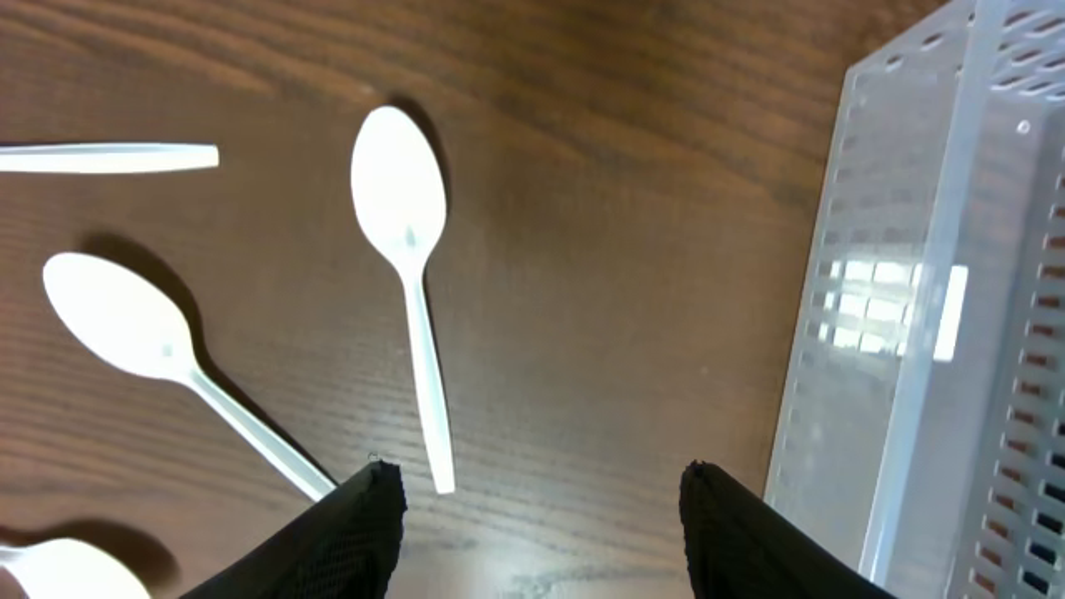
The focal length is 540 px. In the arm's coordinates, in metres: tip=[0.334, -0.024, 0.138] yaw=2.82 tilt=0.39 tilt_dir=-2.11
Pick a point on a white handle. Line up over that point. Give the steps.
White handle: at (108, 158)
Where the gripper would land: (505, 351)
Gap right in the image ≈ -0.165 m
Gap up in the image ≈ 0.082 m
Image right, in the arm's axes = (cos(yaw), sin(yaw)) = (cos(2.82), sin(2.82)) = (-0.949, 0.316)
Image up, in the arm's axes = (-sin(yaw), cos(yaw)) = (-0.316, -0.949)
Move = gap right × image right + gap up × image up = -0.165 × (-0.949, 0.316) + 0.082 × (-0.316, -0.949) = (0.131, -0.130) m
New position = tip + move = (0.334, -0.024) + (0.131, -0.130) = (0.465, -0.154) m
Length of the move = √(0.131² + (-0.130)²) = 0.185 m
Lined up before moving (within 0.02 m)? 0.185 ≥ 0.02, so no
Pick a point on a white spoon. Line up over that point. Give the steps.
White spoon: at (413, 250)
Where the gripper would land: (505, 351)
Gap right in the image ≈ -0.040 m
Gap up in the image ≈ 0.045 m
Image right, in the arm's axes = (cos(yaw), sin(yaw)) = (cos(2.82), sin(2.82)) = (-0.949, 0.316)
Image up, in the arm's axes = (-sin(yaw), cos(yaw)) = (-0.316, -0.949)
Move = gap right × image right + gap up × image up = -0.040 × (-0.949, 0.316) + 0.045 × (-0.316, -0.949) = (0.024, -0.055) m
New position = tip + move = (0.334, -0.024) + (0.024, -0.055) = (0.358, -0.079) m
Length of the move = √(0.024² + (-0.055)²) = 0.060 m
Lined up before moving (within 0.02 m)? 0.060 ≥ 0.02, so no
